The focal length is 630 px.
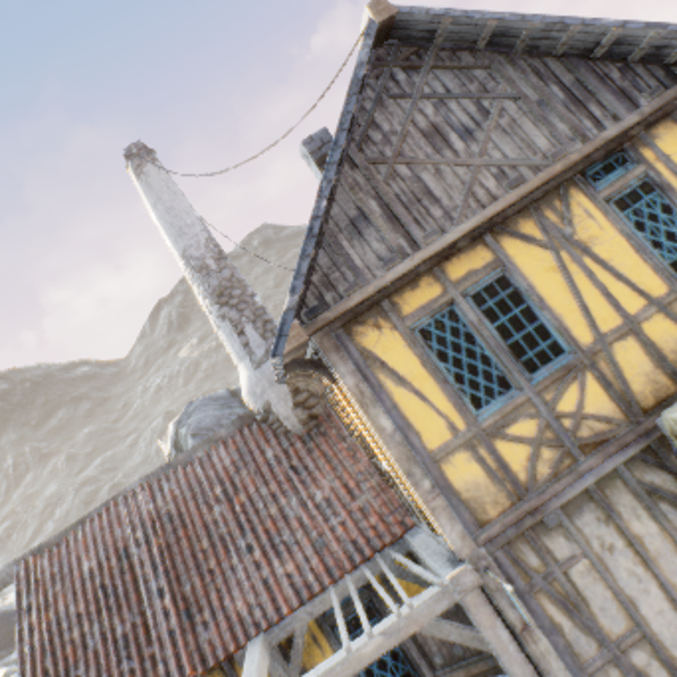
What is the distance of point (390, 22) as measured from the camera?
7.95 m

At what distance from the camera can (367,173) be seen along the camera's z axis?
321 inches

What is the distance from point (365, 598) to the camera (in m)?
10.8

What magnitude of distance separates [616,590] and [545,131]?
17.5 ft

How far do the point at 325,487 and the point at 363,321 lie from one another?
433cm

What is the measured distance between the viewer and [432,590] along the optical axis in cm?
802

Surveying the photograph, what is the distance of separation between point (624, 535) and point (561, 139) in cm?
465

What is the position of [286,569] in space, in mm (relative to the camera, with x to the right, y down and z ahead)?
(-938, 3520, 10793)

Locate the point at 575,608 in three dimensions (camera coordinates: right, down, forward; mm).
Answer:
(2418, 2782, 8043)

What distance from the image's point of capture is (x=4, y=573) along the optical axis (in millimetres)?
12199

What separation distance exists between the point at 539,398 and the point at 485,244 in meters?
1.94

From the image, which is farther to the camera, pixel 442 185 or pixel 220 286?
pixel 220 286

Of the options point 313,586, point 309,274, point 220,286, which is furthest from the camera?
point 220,286

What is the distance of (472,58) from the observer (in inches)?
335

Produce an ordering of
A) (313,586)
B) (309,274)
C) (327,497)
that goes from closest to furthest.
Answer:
(309,274) → (313,586) → (327,497)

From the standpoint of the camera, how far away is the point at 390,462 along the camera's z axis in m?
8.83

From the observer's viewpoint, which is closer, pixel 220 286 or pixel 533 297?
pixel 533 297

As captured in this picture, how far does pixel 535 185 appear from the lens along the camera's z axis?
27.2 ft

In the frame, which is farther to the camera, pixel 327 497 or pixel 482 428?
pixel 327 497

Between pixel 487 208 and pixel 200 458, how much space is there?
7559mm

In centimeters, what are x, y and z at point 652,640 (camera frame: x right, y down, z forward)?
(315, 302, 804)

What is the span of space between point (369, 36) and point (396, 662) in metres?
9.05

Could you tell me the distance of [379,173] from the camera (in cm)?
819
